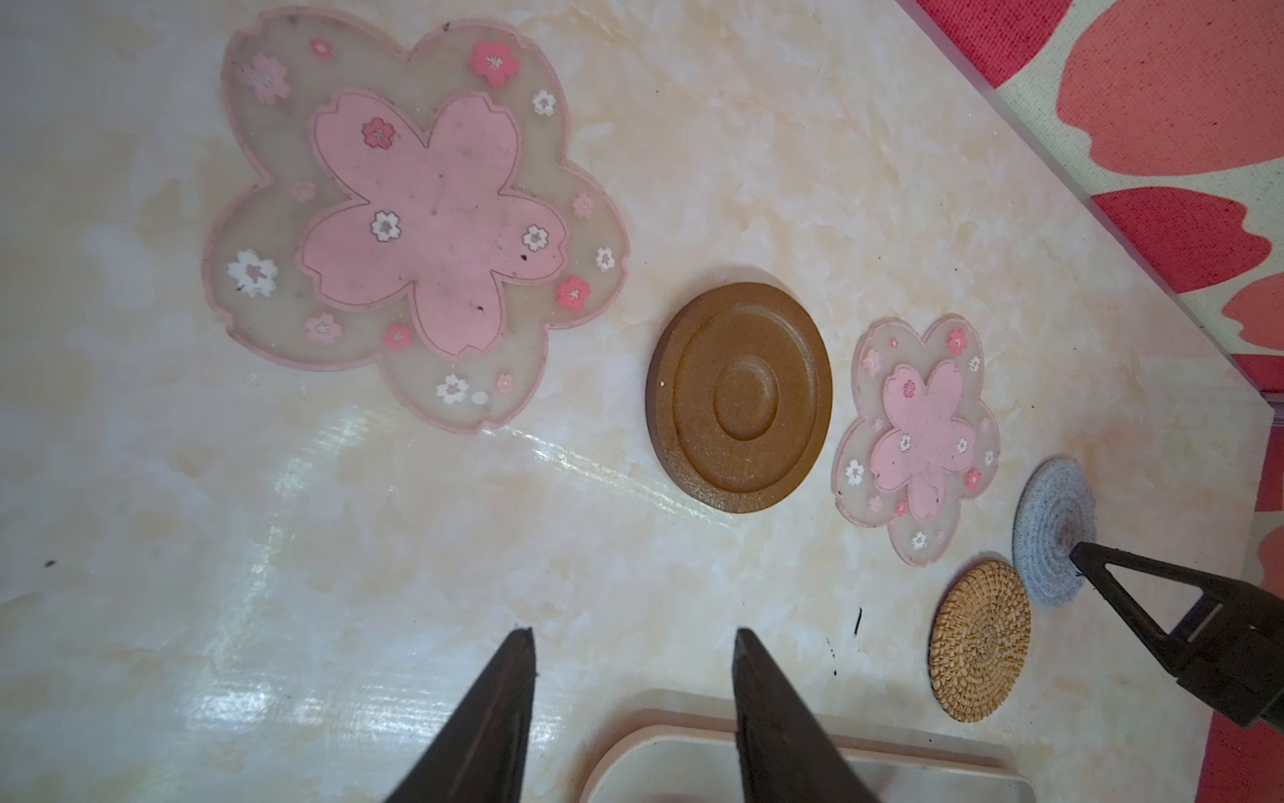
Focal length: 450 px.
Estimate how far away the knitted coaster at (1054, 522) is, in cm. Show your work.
True span ≈ 11.0 cm
Opposite edges: (1054, 458), (1054, 607)
Apparent span = 607 - 458 = 149 px
Depth = focal length · true span / apparent span = 450 · 11.0 / 149 = 33.2 cm
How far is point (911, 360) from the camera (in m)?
0.29
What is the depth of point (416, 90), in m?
0.17
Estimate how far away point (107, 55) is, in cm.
14.2
